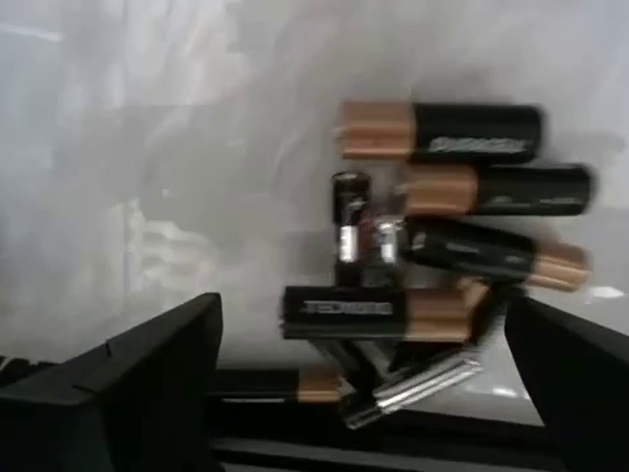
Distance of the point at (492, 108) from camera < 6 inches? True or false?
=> true
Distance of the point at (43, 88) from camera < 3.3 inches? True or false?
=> false
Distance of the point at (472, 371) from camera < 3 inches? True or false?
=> false
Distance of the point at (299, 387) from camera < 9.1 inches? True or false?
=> true
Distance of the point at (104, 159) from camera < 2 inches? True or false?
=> false
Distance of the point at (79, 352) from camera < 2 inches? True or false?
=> false
